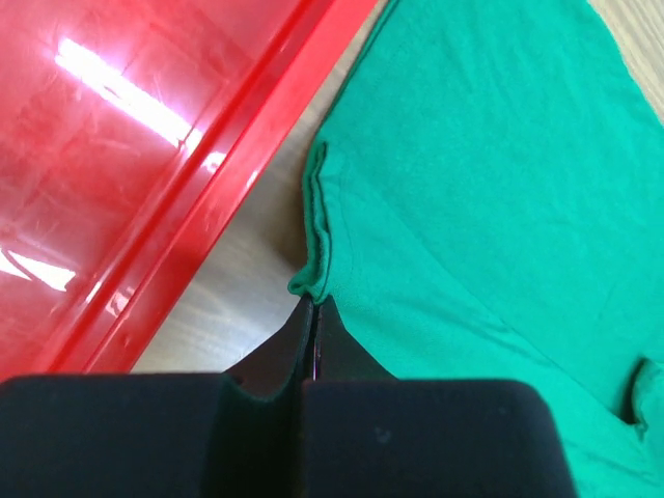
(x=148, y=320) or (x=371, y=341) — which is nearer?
(x=148, y=320)

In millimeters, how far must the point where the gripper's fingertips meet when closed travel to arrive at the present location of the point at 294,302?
96

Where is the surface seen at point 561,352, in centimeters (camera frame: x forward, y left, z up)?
(33.4, -18.9, -8.2)

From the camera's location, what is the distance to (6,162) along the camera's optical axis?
0.174 metres

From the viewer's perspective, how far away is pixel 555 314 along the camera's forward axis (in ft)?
1.059

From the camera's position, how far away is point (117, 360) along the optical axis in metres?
0.202

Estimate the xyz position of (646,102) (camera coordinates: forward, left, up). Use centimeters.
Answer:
(31.6, -24.6, 11.9)

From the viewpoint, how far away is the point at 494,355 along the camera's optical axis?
0.980ft

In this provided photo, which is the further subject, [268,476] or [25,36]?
[25,36]

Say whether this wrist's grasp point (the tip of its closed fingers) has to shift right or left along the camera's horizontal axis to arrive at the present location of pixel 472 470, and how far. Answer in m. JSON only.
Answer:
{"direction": "right", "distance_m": 0.016}

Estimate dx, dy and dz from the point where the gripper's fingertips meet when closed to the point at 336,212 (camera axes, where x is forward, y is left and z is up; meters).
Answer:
(0.084, -0.007, 0.043)

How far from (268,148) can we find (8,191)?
0.118 metres

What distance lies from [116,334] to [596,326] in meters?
0.364

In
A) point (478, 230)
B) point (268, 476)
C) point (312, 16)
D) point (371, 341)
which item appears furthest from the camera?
point (478, 230)

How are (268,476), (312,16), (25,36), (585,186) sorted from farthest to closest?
1. (585,186)
2. (312,16)
3. (25,36)
4. (268,476)

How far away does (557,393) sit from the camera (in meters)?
0.338

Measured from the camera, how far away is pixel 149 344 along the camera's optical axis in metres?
0.216

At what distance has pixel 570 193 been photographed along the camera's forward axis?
0.304 meters

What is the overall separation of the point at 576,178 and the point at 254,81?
0.803ft

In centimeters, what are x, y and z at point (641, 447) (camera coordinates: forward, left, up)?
(39.5, -30.1, -19.0)

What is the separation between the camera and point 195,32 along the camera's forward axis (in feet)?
0.639

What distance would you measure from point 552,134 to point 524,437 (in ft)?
1.014

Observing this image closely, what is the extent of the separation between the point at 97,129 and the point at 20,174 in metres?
0.038

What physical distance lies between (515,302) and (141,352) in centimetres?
25.4

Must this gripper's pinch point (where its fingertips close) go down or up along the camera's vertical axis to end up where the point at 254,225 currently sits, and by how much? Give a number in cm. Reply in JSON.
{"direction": "up", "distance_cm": 3.4}

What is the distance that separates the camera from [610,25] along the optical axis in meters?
0.302

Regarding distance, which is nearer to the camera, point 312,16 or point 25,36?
point 25,36
